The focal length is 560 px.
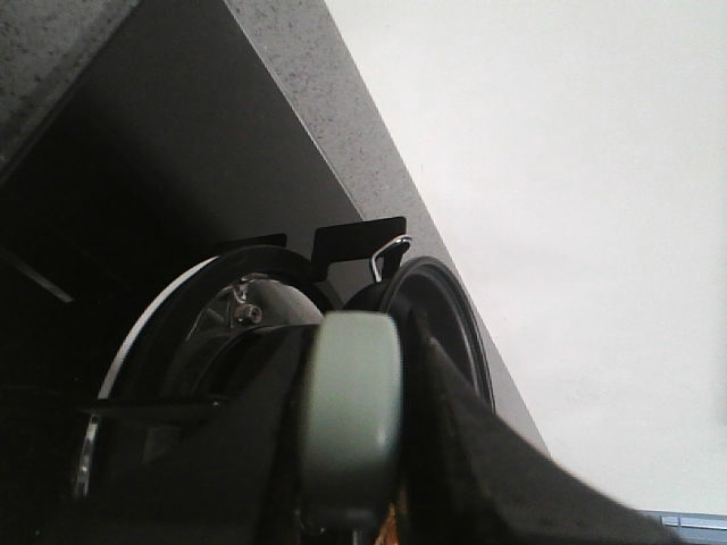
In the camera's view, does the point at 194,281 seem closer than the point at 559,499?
No

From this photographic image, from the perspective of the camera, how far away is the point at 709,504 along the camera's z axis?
0.942 metres

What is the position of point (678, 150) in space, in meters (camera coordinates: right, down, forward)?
(0.222, -0.068, 0.396)

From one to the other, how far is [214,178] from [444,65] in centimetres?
20.6

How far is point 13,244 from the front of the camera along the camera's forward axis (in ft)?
0.534

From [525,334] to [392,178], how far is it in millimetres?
311

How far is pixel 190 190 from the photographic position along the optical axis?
23.1cm

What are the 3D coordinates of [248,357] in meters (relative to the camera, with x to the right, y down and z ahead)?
(-0.043, 0.041, 0.206)

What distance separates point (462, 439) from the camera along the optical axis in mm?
78

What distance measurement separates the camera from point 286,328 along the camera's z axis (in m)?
0.224

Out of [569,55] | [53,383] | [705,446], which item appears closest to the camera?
[53,383]

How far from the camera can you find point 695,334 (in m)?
0.571

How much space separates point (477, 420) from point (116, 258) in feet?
0.500

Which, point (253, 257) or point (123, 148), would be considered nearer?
point (123, 148)

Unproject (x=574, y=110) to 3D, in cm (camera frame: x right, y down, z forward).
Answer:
(14.5, -9.5, 38.8)

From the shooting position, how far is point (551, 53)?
35.8cm

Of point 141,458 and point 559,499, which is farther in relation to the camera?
point 141,458

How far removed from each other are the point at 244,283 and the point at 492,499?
0.583 feet

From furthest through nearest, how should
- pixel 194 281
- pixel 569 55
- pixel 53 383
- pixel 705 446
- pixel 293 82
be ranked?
pixel 705 446 → pixel 569 55 → pixel 293 82 → pixel 194 281 → pixel 53 383

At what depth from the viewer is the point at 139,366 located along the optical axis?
0.560 feet

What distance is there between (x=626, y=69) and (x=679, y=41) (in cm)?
3.2

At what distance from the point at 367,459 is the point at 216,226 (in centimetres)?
17.2

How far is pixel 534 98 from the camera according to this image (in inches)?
15.22
